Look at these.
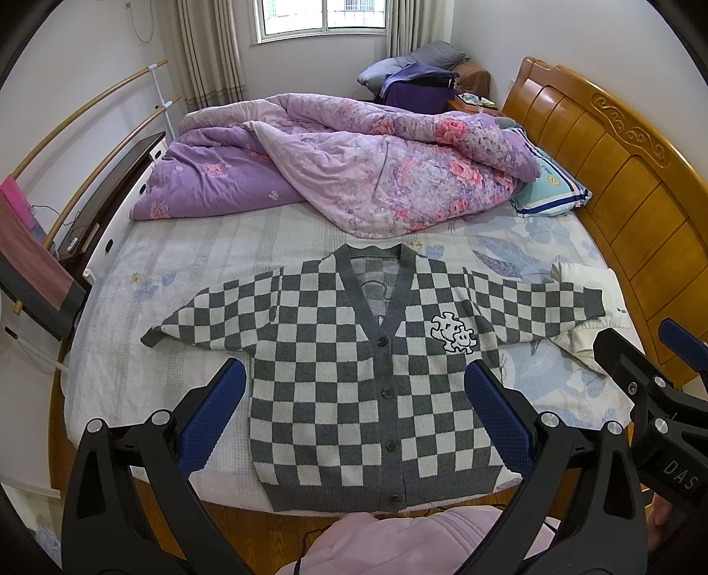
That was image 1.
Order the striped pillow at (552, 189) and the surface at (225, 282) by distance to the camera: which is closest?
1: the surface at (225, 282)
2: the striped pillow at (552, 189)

1

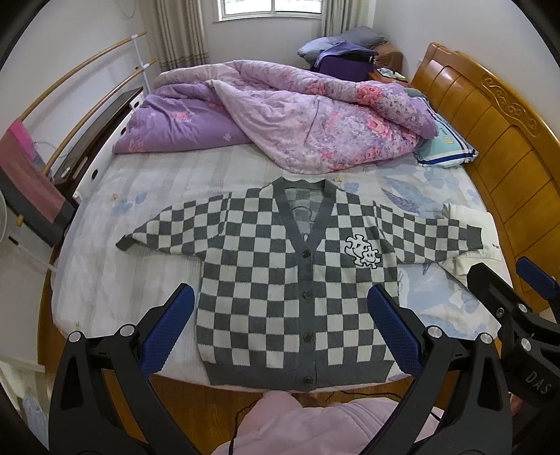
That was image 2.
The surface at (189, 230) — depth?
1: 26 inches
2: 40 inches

1

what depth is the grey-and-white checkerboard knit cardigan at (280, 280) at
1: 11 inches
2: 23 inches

2

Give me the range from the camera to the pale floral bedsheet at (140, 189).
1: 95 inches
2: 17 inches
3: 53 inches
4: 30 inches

4

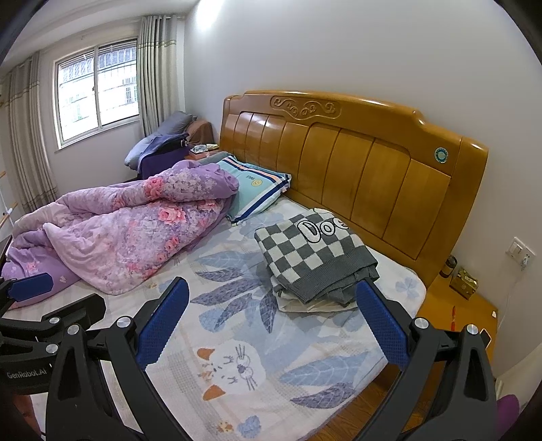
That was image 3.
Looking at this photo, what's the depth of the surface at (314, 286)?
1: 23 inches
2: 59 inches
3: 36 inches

1

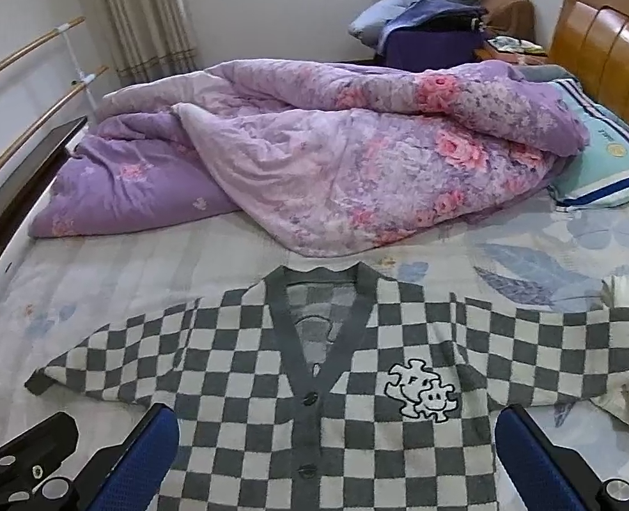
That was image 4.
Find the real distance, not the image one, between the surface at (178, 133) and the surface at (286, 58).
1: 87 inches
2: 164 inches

1

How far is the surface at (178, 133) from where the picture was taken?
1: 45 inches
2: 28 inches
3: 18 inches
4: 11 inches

1

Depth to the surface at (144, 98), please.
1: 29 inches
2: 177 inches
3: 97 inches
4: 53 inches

4

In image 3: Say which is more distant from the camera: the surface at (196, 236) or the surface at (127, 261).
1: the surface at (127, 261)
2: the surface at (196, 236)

2

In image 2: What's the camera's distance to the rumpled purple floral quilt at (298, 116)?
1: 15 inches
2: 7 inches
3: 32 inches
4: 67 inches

3

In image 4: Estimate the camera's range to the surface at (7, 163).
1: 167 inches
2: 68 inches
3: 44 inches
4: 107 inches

2

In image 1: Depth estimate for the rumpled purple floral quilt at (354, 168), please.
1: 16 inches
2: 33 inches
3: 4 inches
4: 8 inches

2

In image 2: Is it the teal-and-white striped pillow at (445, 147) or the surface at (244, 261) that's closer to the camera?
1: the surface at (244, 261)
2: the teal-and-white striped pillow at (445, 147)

1

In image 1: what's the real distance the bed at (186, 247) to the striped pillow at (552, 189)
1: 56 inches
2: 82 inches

1

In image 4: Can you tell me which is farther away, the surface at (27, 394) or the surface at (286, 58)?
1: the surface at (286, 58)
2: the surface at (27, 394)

1

